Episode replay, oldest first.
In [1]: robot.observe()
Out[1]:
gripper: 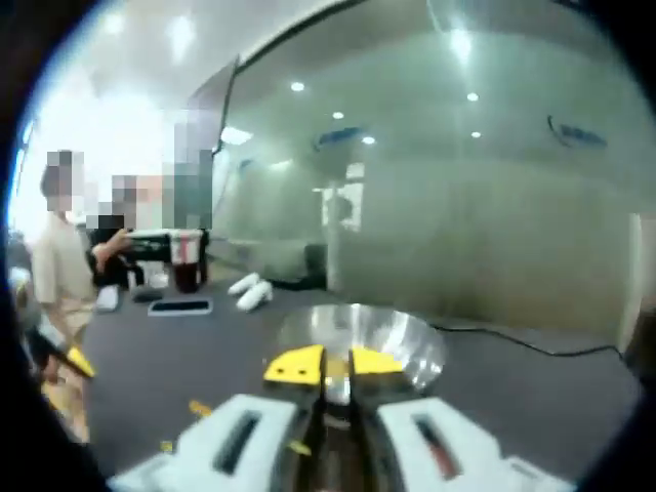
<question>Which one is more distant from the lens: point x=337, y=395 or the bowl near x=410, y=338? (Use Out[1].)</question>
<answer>bowl near x=410, y=338</answer>
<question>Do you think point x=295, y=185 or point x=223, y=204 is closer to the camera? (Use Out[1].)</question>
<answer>point x=295, y=185</answer>
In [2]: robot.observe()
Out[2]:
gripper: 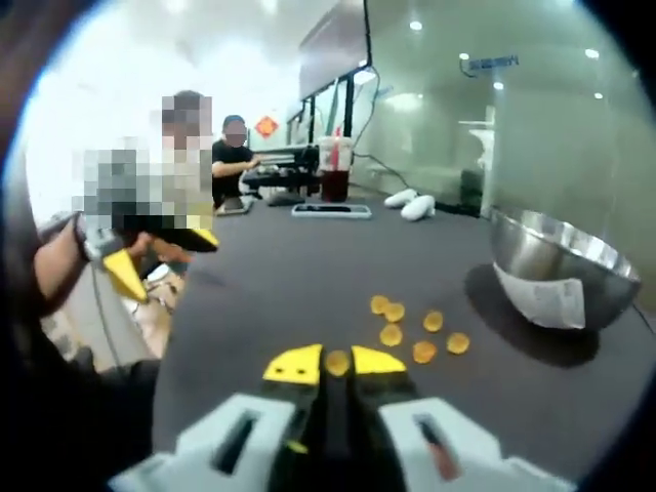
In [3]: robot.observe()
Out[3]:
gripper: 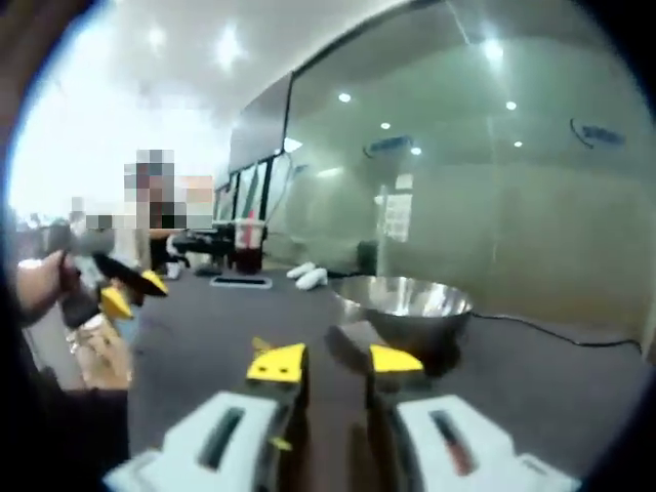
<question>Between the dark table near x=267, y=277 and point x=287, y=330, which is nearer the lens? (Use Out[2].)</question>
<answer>point x=287, y=330</answer>
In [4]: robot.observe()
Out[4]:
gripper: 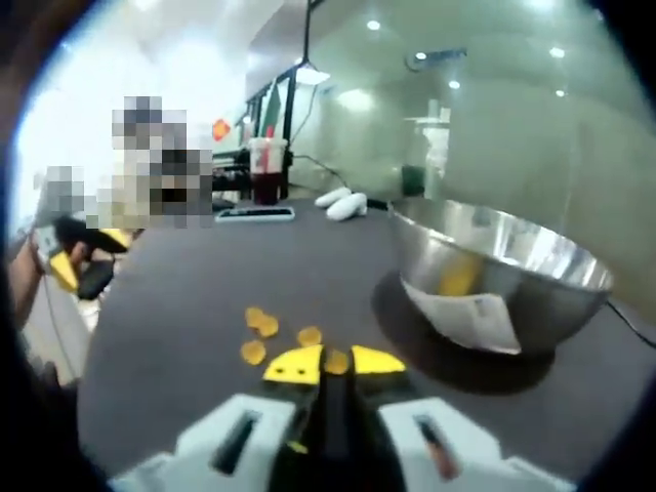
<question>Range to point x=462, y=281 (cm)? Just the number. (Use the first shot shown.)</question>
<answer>47.6</answer>
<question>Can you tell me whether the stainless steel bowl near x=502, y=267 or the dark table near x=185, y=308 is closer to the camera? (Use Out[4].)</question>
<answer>stainless steel bowl</answer>
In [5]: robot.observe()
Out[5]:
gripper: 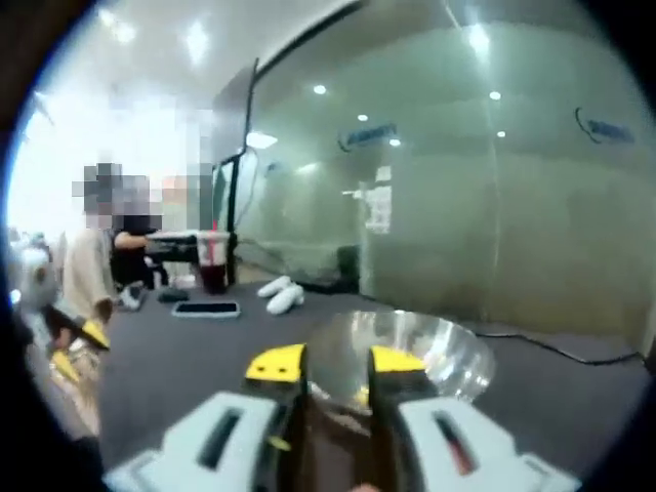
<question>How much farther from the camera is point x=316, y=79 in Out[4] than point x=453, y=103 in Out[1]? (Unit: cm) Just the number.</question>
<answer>52.4</answer>
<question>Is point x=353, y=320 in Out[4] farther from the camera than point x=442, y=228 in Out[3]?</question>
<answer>No</answer>
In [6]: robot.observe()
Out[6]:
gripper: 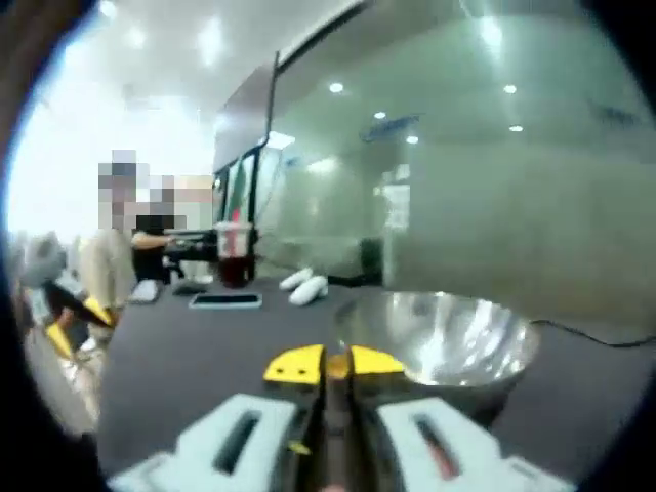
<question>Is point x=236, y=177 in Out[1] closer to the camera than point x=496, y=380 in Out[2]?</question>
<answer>No</answer>
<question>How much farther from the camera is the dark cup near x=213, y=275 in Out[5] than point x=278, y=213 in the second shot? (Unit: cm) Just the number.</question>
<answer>9.0</answer>
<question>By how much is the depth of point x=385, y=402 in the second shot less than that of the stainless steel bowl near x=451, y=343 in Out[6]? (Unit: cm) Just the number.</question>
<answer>13.5</answer>
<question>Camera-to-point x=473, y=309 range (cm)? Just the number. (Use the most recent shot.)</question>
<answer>20.8</answer>
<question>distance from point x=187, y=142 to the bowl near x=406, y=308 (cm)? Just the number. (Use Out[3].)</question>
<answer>315.7</answer>
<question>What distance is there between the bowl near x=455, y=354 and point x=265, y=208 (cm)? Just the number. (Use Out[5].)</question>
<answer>113.1</answer>
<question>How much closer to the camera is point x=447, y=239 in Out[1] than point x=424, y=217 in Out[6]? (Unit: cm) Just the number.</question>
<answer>8.0</answer>
